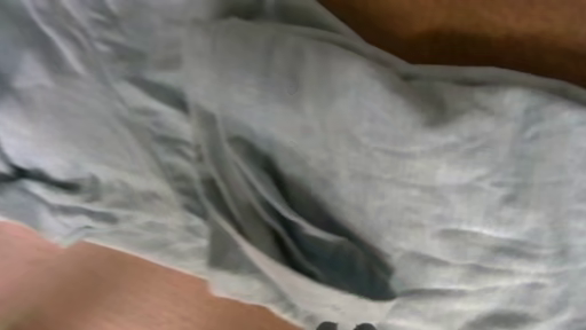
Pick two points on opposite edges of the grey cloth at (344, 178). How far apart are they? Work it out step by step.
True span ≈ 13.7 cm
Edges: (305, 327), (378, 50)
Span in the image = √((378 − 305)² + (327 − 50)²) = 286 px
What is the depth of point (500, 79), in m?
0.136
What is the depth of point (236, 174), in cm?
16.7
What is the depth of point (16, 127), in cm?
19.2
